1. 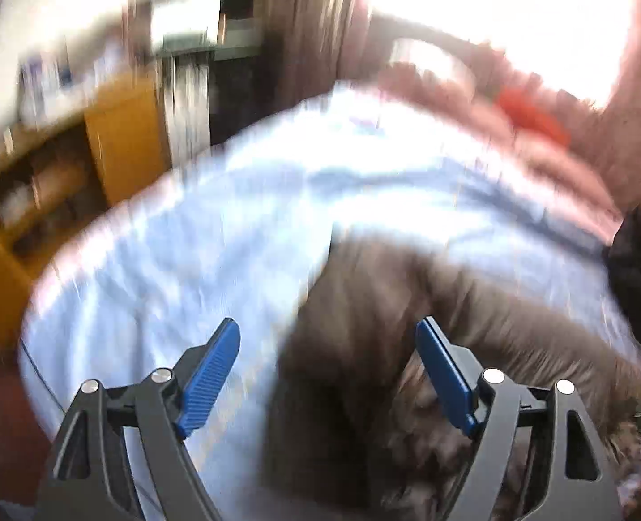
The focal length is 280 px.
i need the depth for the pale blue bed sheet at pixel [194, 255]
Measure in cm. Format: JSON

{"value_cm": 34.3}

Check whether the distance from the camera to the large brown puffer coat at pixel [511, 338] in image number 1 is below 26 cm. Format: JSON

{"value": true}

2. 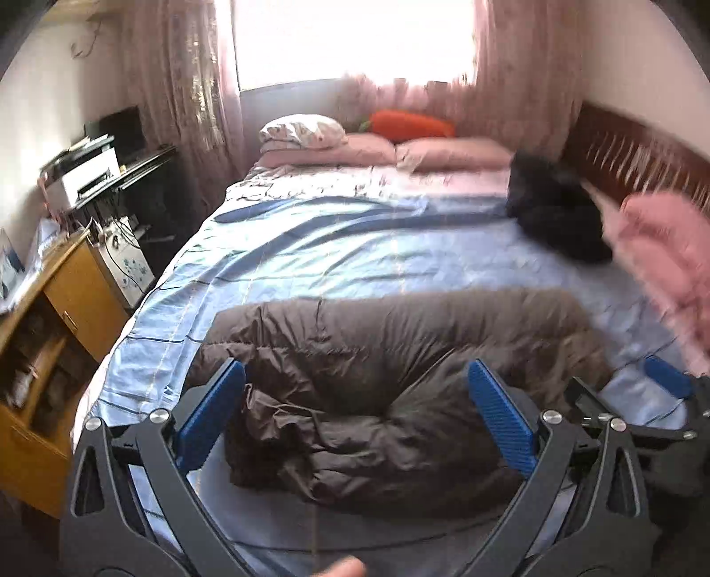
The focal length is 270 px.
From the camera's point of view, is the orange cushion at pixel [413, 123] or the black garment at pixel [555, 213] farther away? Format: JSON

{"value": "orange cushion"}

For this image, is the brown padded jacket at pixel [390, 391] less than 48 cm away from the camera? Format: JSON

{"value": true}

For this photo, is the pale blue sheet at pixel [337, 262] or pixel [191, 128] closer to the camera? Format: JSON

{"value": "pale blue sheet at pixel [337, 262]"}

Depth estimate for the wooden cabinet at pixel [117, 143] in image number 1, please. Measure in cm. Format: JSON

{"value_cm": 77.1}

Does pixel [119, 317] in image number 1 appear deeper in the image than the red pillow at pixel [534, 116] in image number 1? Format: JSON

{"value": false}

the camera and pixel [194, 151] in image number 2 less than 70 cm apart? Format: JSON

{"value": false}

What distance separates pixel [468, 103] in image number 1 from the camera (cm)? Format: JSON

{"value_cm": 91.3}

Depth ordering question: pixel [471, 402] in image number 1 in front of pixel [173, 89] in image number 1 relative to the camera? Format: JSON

{"value": true}

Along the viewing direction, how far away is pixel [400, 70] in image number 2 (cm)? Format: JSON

{"value_cm": 115.4}

